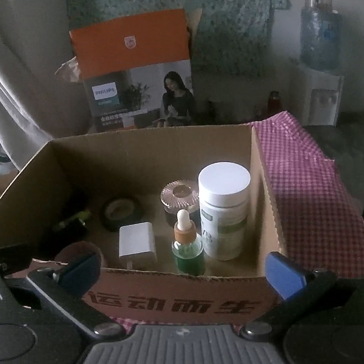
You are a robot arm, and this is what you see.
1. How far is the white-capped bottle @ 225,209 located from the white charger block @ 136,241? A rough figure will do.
5 inches
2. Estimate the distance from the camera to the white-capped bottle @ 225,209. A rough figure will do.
9 inches
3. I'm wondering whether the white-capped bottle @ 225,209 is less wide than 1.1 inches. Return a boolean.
false
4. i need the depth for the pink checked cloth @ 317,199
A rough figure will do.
14 inches
